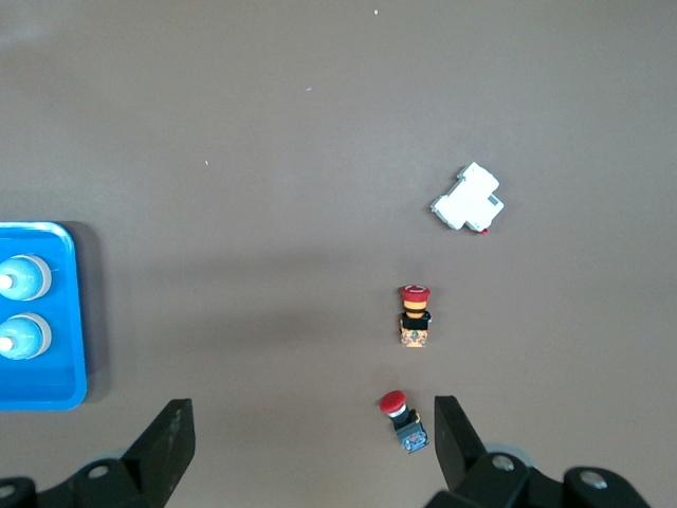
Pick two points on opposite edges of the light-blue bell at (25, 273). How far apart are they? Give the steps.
Physical size: about 6.0 cm
Opposite edges: (25, 255), (25, 300)
Size in the image = 300 - 255 = 45 px
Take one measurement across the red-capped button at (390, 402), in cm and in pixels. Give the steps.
Physical size: about 3.7 cm
Opposite edges: (380, 408), (404, 396)
Size in the image = sqrt((404 - 380)^2 + (408 - 396)^2) = 27 px
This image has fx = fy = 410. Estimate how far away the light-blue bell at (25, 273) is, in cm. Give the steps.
Depth = focal length * physical size / size in the image = 410 * 6.0 / 45 = 54.7 cm
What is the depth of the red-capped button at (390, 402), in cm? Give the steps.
Depth = focal length * physical size / size in the image = 410 * 3.7 / 27 = 56.2 cm
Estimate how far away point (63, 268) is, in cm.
57.0
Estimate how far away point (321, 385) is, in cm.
58.1
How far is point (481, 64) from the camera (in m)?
0.52
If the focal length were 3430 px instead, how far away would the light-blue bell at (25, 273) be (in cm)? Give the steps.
Depth = focal length * physical size / size in the image = 3430 * 6.0 / 45 = 457.3 cm
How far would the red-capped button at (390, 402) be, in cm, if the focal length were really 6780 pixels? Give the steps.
Depth = focal length * physical size / size in the image = 6780 * 3.7 / 27 = 929.1 cm
